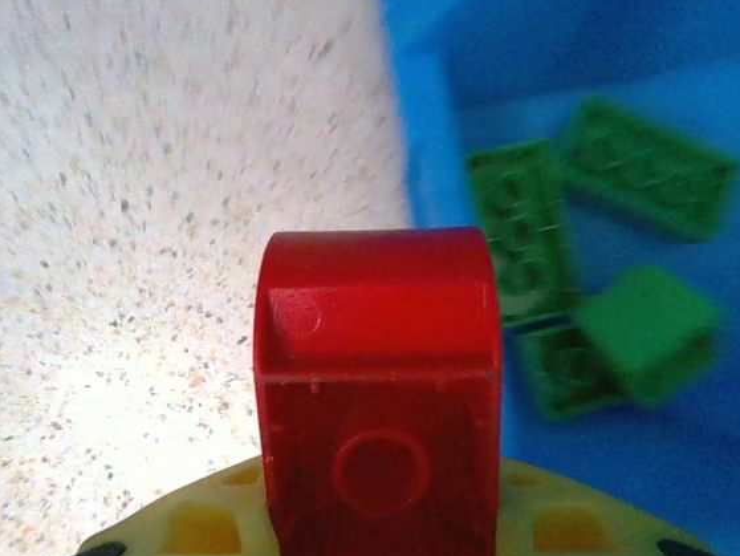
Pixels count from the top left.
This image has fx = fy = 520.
Euclidean distance the spot at pixel [352, 396] to the tray wall near [413, 128]	11.4 cm.
which nearer the red lego near [379, 406] or the tray wall near [413, 128]	The red lego.
front-most of the spot at pixel [215, 354], the spot at pixel [617, 303]	The spot at pixel [617, 303].
the red lego near [379, 406] to the spot at pixel [215, 354] straight line	15.9 cm.
